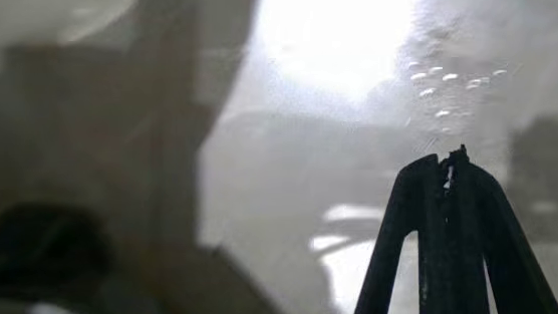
1. What is the Euclidean distance between the surface at <495, 92> and the surface at <367, 64>? No need to be exact. Tell me briefly.
Close to 11 cm.
2. I'd like the distance from the camera to the surface at <495, 92>. No need to be exact. Tell me briefly.
It's about 55 cm away.
3. Now find how far the surface at <30, 293> is from the surface at <122, 167>. No need to be exact. Tell me briefly.
Best guess: 24 cm.
4. how far away is the surface at <277, 229> from the camera in this shot
No need to be exact. Tell me briefly.
The surface at <277, 229> sits about 61 cm away.
